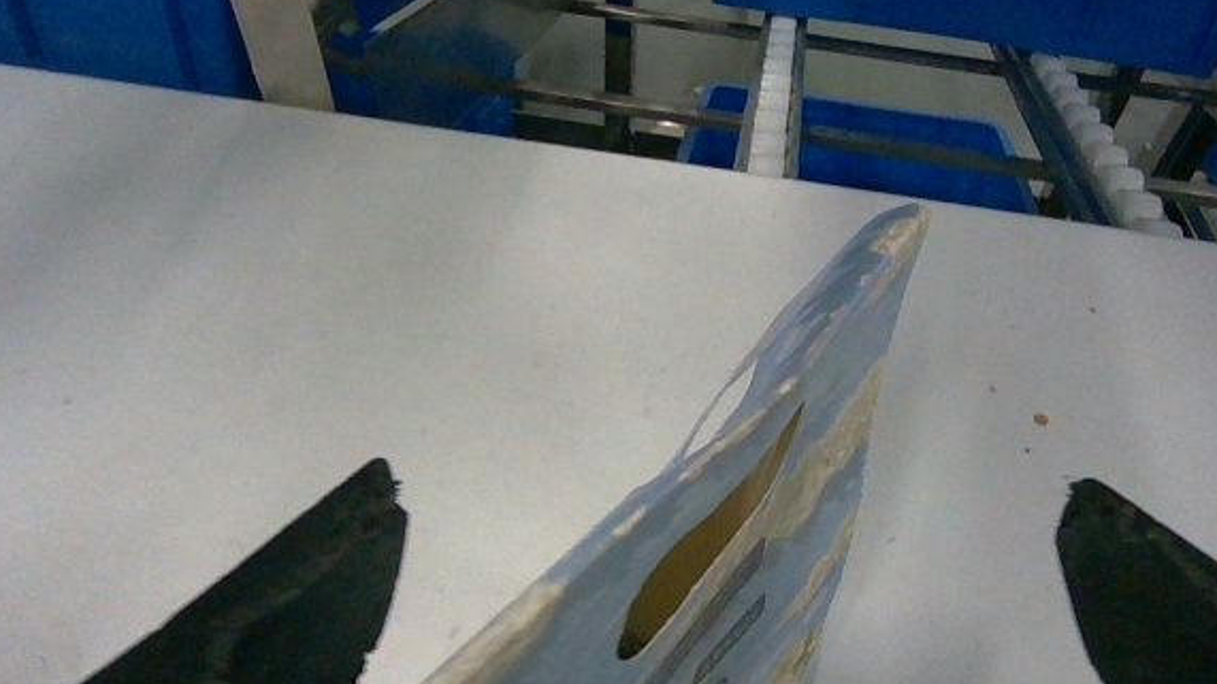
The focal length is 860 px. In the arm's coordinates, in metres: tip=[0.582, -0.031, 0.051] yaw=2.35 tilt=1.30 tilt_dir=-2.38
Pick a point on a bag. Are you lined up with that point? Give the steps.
Bag: at (747, 621)
Spot straight below the gripper: (712, 601)
Gap right in the image ~ 0.008 m
Gap up in the image ~ 0.009 m, ignoring height (the point only appears below the landing spot because of the viewpoint)
Image right, in the arm's axes = (cos(yaw), sin(yaw)) = (cos(2.35), sin(2.35)) = (-0.703, 0.711)
Image up, in the arm's axes = (-sin(yaw), cos(yaw)) = (-0.711, -0.703)
Move = gap right * image right + gap up * image up = 0.008 * (-0.703, 0.711) + 0.009 * (-0.711, -0.703) = (-0.012, -0.001) m
New position = tip + move = (0.582, -0.031) + (-0.012, -0.001) = (0.570, -0.032) m
Length of the move = sqrt((-0.012)**2 + (-0.001)**2) = 0.012 m
Lined up (within 0.02 m)? 0.012 < 0.02, so yes
